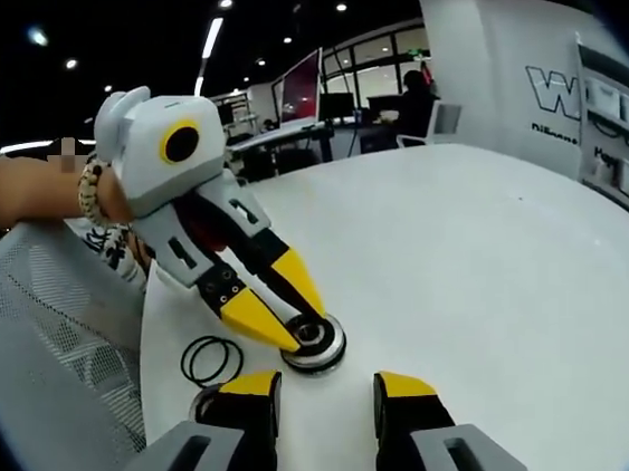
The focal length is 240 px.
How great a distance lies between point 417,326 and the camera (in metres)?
0.15

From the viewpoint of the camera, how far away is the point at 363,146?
1607mm

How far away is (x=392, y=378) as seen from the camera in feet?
0.28

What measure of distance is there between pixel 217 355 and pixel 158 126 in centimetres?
15.7

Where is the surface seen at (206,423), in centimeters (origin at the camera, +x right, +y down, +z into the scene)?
(-3.7, 5.9, 5.2)

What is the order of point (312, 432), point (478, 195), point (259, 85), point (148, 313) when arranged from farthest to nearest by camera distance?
point (259, 85)
point (478, 195)
point (148, 313)
point (312, 432)

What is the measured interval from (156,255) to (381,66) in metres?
3.16

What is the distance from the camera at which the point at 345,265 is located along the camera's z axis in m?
0.22

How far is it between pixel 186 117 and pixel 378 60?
3167 millimetres

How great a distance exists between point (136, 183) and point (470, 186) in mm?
436

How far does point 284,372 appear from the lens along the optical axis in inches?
5.30

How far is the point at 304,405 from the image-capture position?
0.11 meters

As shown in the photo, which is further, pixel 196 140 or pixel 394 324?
pixel 394 324

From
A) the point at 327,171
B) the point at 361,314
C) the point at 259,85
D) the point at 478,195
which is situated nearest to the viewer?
the point at 361,314

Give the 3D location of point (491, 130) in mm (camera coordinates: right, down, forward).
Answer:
(1123, -722, 1110)

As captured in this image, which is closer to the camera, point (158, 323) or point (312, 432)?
point (312, 432)

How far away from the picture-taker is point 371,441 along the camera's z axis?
0.09 meters

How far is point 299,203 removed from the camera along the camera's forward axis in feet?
1.21

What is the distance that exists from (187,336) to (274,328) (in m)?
0.11

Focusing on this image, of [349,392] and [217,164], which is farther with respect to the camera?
[217,164]

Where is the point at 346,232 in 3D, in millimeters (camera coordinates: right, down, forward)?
(37, -3, 268)

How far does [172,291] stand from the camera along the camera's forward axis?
0.23m

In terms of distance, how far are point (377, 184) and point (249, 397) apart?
1.232ft
